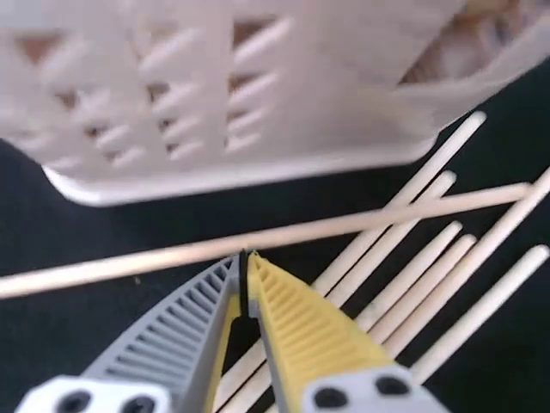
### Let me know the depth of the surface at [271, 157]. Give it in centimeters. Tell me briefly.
The range from the camera to the surface at [271, 157] is 13.5 centimeters.

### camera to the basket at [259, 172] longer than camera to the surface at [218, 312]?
yes

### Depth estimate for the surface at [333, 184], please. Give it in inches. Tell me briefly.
The camera sees the surface at [333, 184] at a depth of 5.7 inches.

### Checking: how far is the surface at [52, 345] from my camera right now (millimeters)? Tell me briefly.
The surface at [52, 345] is at a depth of 121 millimeters.

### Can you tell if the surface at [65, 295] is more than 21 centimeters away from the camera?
no

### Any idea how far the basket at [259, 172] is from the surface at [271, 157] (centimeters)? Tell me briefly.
The Euclidean distance from the basket at [259, 172] to the surface at [271, 157] measures 0.9 centimeters.

